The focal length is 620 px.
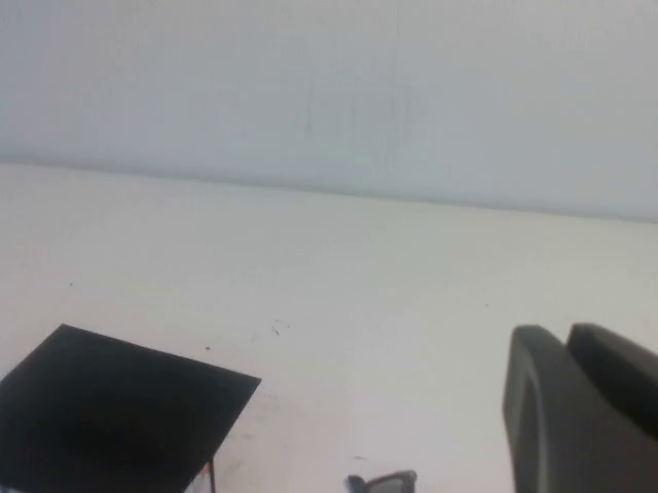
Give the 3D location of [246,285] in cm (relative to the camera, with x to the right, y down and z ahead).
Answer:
(-7.8, 2.4, 60.5)

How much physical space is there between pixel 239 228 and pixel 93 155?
10.24 inches

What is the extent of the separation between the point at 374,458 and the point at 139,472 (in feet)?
0.506

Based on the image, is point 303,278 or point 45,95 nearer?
point 303,278

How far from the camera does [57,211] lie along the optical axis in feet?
2.409

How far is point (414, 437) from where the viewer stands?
44.2 cm

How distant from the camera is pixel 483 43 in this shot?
0.645m

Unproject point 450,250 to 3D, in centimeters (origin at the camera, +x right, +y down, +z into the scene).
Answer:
(13.2, -1.0, 66.3)

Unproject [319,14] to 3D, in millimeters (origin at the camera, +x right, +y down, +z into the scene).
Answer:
(-8, -258, 660)

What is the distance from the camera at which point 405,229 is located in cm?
70.2

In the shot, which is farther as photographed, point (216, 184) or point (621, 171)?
point (216, 184)

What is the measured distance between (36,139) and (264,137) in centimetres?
31.2

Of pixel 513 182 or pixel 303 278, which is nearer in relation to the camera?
pixel 303 278

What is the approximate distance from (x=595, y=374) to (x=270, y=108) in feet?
2.245

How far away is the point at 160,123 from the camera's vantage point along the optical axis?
77.3cm

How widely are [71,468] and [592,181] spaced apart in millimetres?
603

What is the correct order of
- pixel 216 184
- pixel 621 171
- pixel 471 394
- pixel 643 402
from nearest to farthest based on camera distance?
pixel 643 402 → pixel 471 394 → pixel 621 171 → pixel 216 184

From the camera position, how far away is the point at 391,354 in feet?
1.700

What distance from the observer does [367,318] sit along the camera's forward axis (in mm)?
560

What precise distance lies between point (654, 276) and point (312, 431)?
39.3cm

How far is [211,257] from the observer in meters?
0.649

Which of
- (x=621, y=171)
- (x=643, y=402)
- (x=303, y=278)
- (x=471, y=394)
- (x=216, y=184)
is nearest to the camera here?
(x=643, y=402)

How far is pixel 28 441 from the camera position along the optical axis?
1.281ft
